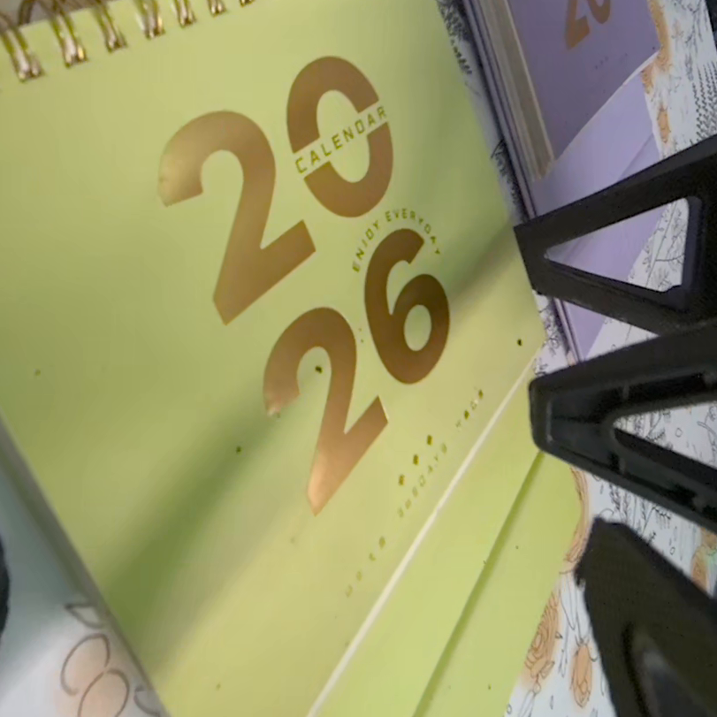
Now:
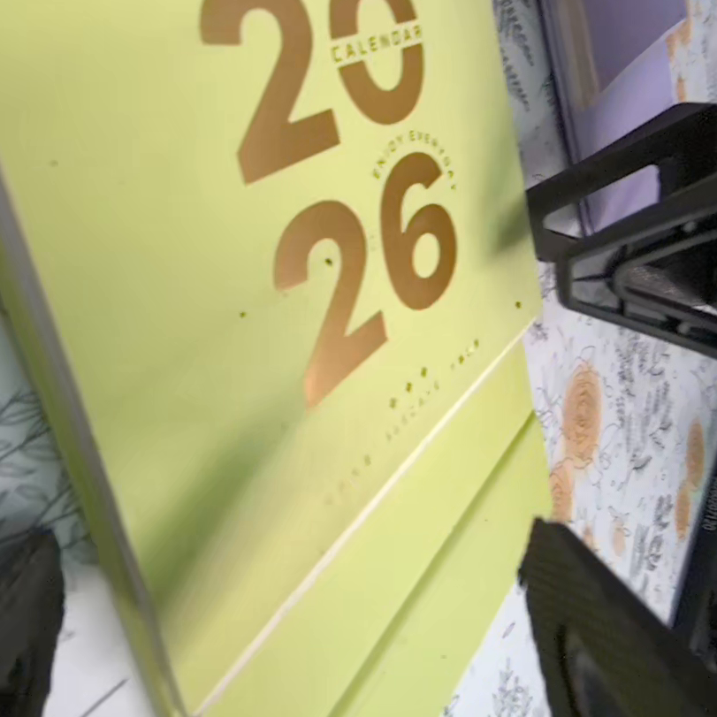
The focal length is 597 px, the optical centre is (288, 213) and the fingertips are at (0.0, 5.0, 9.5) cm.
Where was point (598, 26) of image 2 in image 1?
[548, 84]
